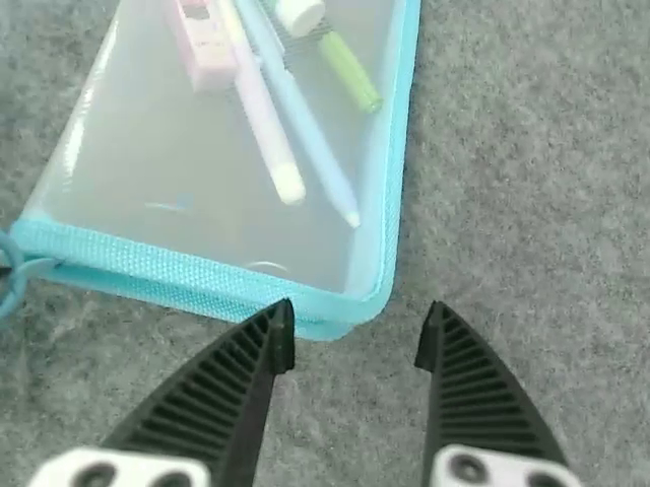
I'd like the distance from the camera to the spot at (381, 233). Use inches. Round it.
~8 inches
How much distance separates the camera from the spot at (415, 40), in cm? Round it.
~23 centimetres
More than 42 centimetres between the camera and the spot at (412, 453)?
Nope
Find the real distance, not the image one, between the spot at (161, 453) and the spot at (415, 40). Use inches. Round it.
~9 inches
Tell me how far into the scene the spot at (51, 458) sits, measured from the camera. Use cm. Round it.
~18 centimetres
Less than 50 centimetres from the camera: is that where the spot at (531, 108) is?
Yep
